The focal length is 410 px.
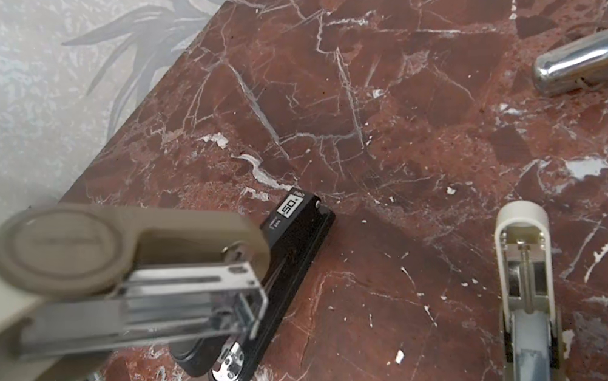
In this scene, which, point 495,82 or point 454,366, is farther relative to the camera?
point 495,82

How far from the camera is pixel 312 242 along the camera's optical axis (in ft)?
1.048

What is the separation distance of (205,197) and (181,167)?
6.9 cm

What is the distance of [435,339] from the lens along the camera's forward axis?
25.0 cm

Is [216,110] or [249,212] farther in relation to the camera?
[216,110]

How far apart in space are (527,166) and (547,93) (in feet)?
0.169

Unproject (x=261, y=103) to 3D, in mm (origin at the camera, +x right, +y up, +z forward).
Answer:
(-50, 90, 459)

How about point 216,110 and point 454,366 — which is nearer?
point 454,366

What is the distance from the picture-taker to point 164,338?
0.086 m

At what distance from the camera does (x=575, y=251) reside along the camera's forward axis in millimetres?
241

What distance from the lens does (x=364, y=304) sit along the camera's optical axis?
282 millimetres

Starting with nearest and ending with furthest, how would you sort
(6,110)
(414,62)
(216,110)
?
(414,62)
(216,110)
(6,110)

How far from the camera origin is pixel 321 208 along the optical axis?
0.335 metres

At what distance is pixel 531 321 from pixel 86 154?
0.648m

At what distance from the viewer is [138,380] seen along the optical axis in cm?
34.1

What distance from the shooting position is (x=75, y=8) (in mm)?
572

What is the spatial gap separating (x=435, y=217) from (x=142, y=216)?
238 mm

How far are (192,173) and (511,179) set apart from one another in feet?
1.038

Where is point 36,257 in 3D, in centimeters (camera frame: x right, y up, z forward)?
(-5.1, -1.2, 7.5)

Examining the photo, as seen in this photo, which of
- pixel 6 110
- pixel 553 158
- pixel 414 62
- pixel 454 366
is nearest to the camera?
pixel 454 366

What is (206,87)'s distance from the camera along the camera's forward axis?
1.767 ft

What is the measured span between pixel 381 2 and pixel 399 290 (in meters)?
0.303

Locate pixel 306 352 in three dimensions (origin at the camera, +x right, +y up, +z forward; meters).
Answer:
(0.000, -0.106, 0.284)
